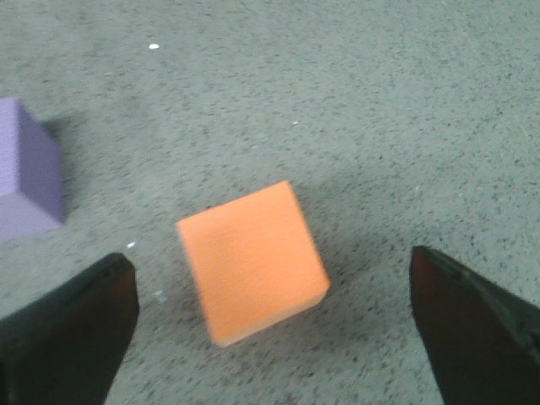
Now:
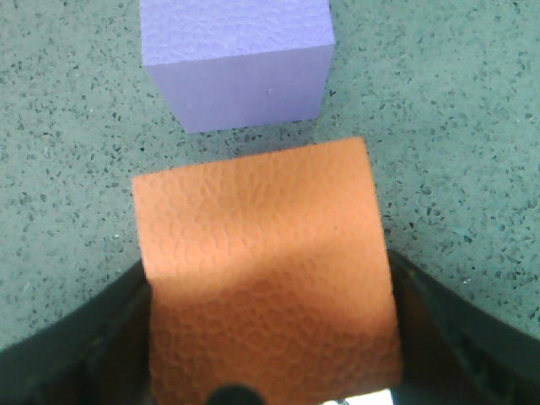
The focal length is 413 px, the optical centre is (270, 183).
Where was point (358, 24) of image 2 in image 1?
[97, 157]
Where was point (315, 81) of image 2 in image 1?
[28, 208]
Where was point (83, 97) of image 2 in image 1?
out of view
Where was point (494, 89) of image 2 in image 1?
[187, 191]
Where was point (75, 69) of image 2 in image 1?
out of view
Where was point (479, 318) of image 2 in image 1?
on the gripper
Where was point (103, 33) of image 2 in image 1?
out of view
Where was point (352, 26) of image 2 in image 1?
[93, 159]
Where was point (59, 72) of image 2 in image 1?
out of view
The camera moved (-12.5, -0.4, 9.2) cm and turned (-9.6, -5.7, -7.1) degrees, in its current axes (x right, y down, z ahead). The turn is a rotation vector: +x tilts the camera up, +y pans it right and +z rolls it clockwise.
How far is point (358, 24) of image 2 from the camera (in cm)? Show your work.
Match in image 1: (97, 157)
Lens distortion: small
Corrected for the turn = (97, 157) rotated by (9.6, 5.7, 7.1) degrees = (148, 70)
Shift in x = 148 - 358 = -210 px
Pixels from centre = 148 - 270 = -122 px
Depth = (focal length * move right - pixels from centre * move ahead) / shift = (413 * (-12.5) - (-122) * 9.2) / (-210) = (-5162.5 - (-1122.4)) / (-210) = -4040.1 / (-210) = 19.2 cm
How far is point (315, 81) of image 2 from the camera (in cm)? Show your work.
Match in image 1: (28, 208)
Lens distortion: small
Corrected for the turn = (28, 208) rotated by (9.6, 5.7, 7.1) degrees = (81, 113)
Shift in x = 81 - 315 = -234 px
Pixels from centre = 81 - 270 = -189 px
Depth = (focal length * move right - pixels from centre * move ahead) / shift = (413 * (-12.5) - (-189) * 9.2) / (-234) = (-5162.5 - (-1738.8)) / (-234) = -3423.7 / (-234) = 14.6 cm
